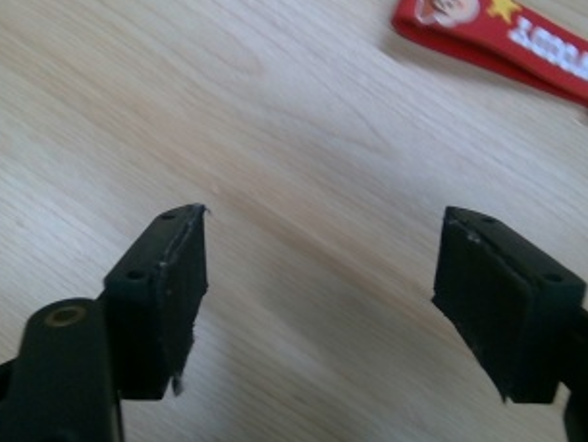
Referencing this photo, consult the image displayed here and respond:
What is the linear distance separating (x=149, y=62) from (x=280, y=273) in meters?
0.080

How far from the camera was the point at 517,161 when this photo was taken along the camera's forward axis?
0.133 metres

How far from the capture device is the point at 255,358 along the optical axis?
0.128 metres

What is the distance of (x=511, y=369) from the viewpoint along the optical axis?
73mm

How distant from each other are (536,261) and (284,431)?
0.090 metres

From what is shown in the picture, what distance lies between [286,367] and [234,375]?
1.6 centimetres

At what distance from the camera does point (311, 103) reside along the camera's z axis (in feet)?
0.441

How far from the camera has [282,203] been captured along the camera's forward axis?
0.132 meters

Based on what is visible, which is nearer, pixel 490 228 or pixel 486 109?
pixel 490 228

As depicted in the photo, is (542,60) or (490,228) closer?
(490,228)

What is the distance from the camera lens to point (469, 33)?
0.399 ft

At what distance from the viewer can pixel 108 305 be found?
0.223ft

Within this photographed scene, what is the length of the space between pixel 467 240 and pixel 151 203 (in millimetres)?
93

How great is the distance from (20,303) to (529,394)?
139 mm

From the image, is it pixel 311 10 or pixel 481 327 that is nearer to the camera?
pixel 481 327

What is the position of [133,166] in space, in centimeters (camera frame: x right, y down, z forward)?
(-5.1, -1.7, 13.3)

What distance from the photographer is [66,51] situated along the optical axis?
0.135 meters

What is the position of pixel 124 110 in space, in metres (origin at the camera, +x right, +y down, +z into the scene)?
(-0.055, -0.036, 0.134)

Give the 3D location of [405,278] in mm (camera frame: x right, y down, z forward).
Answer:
(35, 18, 130)

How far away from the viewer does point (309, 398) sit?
12.8 centimetres

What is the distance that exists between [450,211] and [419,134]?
45 millimetres
